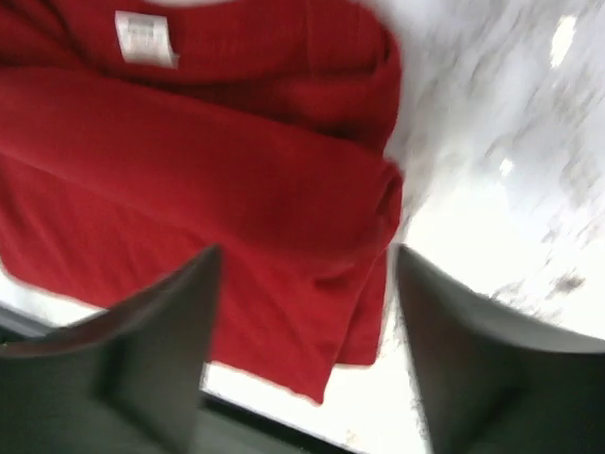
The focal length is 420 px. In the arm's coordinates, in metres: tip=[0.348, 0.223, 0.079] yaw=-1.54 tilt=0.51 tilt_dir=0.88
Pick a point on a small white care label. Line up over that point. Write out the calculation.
Small white care label: at (142, 33)
Spot straight below the gripper: (313, 247)
Gap right in the image ≈ -0.101 m
Gap up in the image ≈ 0.063 m
Image right, in the arm's axes = (cos(yaw), sin(yaw)) = (cos(-1.54), sin(-1.54)) = (0.031, -1.000)
Image up, in the arm's axes = (-sin(yaw), cos(yaw)) = (1.000, 0.031)
Move = gap right × image right + gap up × image up = -0.101 × (0.031, -1.000) + 0.063 × (1.000, 0.031) = (0.060, 0.103) m
Target = tip + move = (0.348, 0.223) + (0.060, 0.103) = (0.408, 0.326) m
Distance to move = √(0.060² + 0.103²) = 0.119 m
Lined up to begin with (within 0.02 m)? 0.119 ≥ 0.02, so no
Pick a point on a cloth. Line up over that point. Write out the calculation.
Cloth: at (118, 166)
Spot straight below the gripper: (313, 247)
Gap right in the image ≈ -0.082 m
Gap up in the image ≈ 0.021 m
Image right, in the arm's axes = (cos(yaw), sin(yaw)) = (cos(-1.54), sin(-1.54)) = (0.031, -1.000)
Image up, in the arm's axes = (-sin(yaw), cos(yaw)) = (1.000, 0.031)
Move = gap right × image right + gap up × image up = -0.082 × (0.031, -1.000) + 0.021 × (1.000, 0.031) = (0.018, 0.083) m
Target = tip + move = (0.348, 0.223) + (0.018, 0.083) = (0.366, 0.306) m
Distance to move = √(0.018² + 0.083²) = 0.085 m
Lined up to begin with (within 0.02 m)? 0.085 ≥ 0.02, so no
